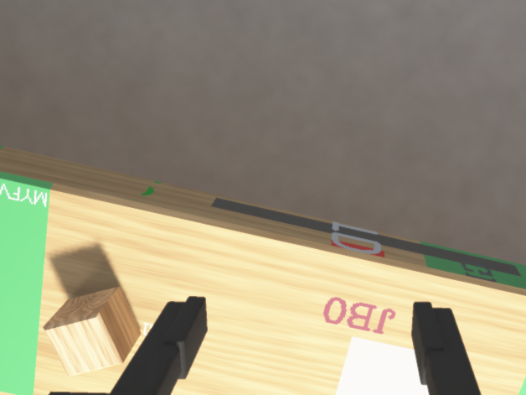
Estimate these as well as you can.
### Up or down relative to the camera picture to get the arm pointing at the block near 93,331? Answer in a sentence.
For the jaws to point directly at the block near 93,331, the camera frame direction is down.

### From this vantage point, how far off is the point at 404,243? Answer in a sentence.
Measured from the camera, the point at 404,243 is 25 centimetres away.

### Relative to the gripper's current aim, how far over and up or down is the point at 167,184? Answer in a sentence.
You point straight at the point at 167,184 after moving 7 centimetres left and 2 centimetres up.

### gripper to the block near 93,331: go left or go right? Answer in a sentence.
To center on the block near 93,331, the arm must translate left.

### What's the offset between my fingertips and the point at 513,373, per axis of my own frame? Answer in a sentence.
The arm brings its fingertips to the point at 513,373 by translating the gripper 8 centimetres right, 6 centimetres down and 6 centimetres forward.

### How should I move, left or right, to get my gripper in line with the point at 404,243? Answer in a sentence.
In the photo, the point at 404,243 is found to the right of the gripper.

